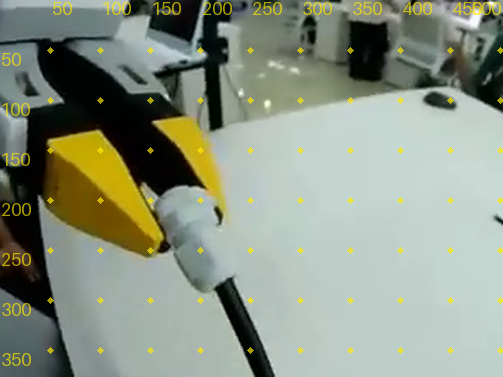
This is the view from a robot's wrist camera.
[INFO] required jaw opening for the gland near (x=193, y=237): 0.016 m
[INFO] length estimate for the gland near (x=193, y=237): 0.033 m
